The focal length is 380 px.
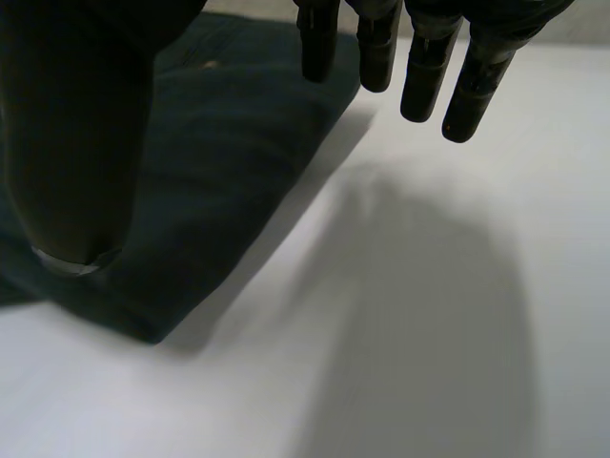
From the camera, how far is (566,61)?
0.451 m

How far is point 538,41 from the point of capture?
56.4cm
